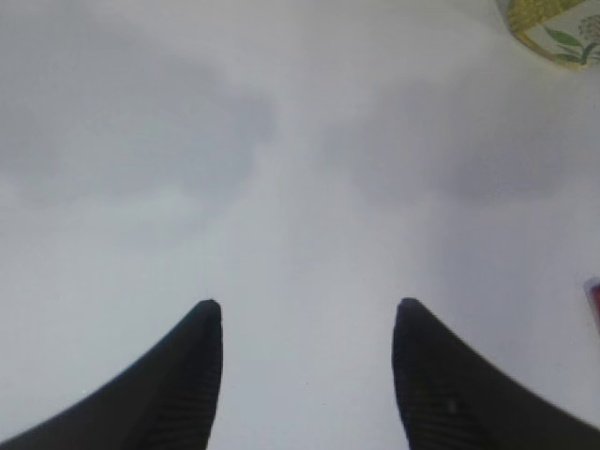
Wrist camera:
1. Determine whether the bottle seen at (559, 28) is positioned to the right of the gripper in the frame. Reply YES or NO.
YES
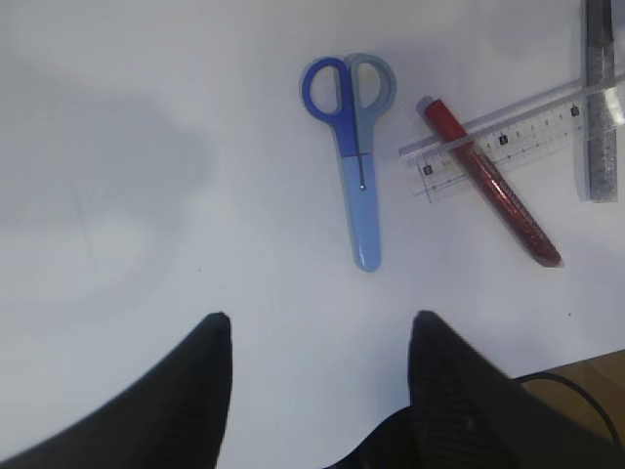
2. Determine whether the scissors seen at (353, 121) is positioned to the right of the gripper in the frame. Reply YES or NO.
YES
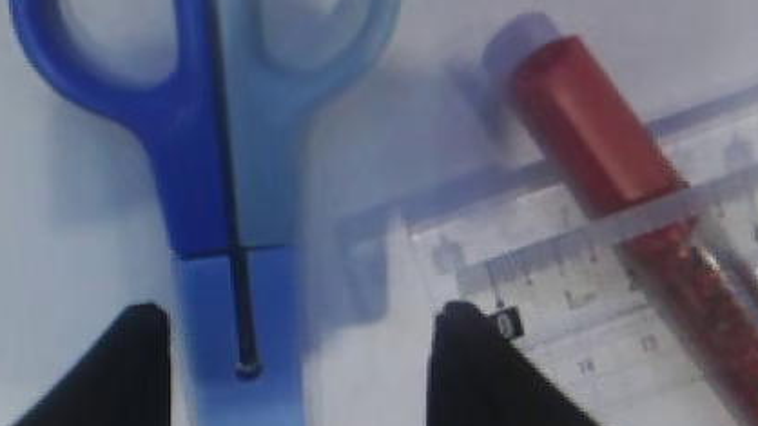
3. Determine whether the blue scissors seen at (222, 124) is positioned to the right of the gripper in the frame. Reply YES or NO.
NO
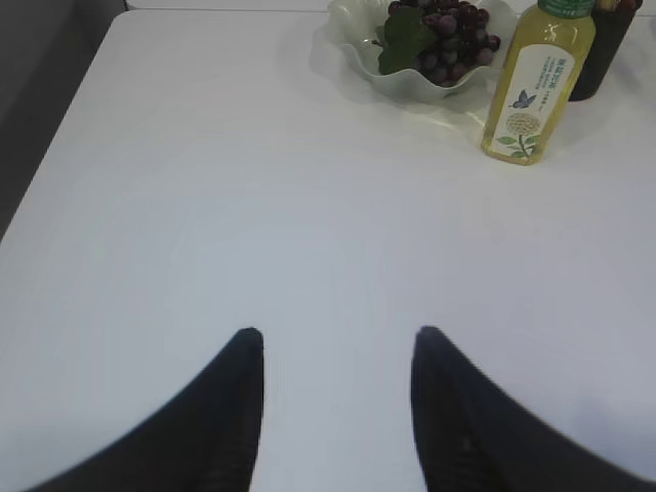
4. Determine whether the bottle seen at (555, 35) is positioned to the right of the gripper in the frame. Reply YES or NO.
YES
